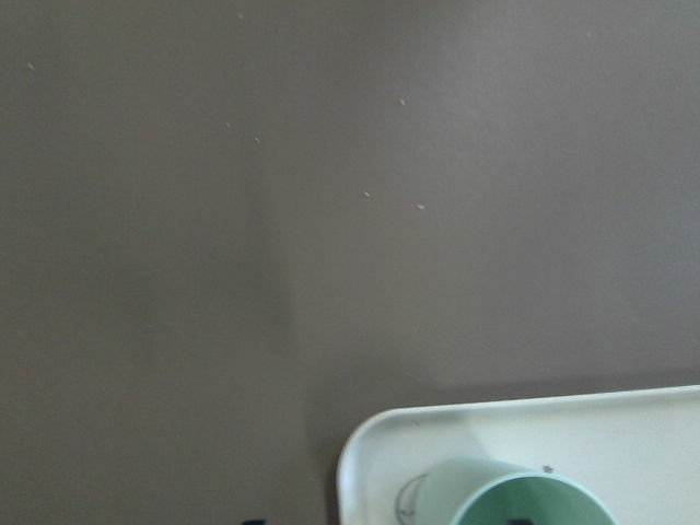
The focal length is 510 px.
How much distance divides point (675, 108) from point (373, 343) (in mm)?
264

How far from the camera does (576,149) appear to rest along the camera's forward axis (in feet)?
1.12

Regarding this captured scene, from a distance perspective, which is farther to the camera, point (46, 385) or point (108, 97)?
point (108, 97)

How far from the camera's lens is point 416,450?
305 millimetres

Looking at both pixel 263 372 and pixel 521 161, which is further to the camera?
pixel 521 161

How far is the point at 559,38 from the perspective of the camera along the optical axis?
351 millimetres

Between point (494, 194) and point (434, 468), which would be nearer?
point (434, 468)

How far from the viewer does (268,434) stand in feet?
0.99

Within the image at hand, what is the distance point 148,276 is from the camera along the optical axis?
12.24 inches

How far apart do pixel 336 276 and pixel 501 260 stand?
0.11 metres

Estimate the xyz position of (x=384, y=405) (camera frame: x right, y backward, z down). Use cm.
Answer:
(2.1, -30.8, 8.5)

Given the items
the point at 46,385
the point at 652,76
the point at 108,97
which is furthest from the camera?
the point at 652,76

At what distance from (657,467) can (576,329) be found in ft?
0.32

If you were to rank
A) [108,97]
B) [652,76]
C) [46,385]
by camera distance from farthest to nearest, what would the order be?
[652,76]
[108,97]
[46,385]

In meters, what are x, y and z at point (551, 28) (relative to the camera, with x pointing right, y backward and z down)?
(0.140, -0.352, -0.164)

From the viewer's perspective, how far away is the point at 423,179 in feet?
1.08

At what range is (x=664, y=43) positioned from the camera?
35.6 cm

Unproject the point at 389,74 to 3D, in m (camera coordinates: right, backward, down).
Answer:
(0.026, -0.340, -0.127)

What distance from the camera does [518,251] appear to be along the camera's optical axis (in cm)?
32.8

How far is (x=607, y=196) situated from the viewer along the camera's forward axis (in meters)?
0.34

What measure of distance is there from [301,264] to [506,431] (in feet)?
0.53

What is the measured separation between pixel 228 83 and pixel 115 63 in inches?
2.90

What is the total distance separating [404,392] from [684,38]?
1.038ft
